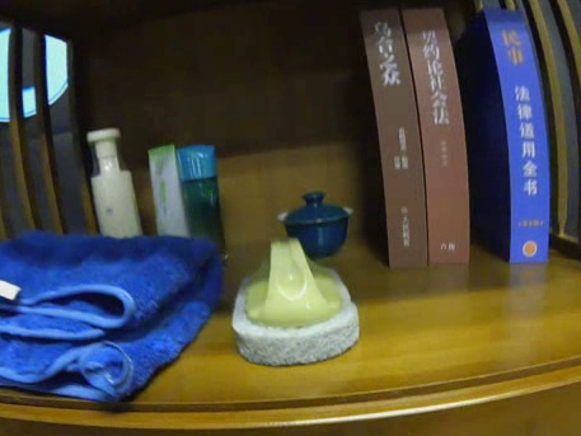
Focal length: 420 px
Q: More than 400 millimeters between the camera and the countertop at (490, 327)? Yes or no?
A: No.
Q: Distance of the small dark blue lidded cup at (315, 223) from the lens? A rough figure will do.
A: 388 millimeters.
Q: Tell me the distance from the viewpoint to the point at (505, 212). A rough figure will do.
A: 335 millimeters.
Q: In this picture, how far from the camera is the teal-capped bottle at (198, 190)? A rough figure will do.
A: 409 millimeters.
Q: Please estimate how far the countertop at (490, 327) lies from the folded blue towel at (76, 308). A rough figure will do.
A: 243 millimeters.
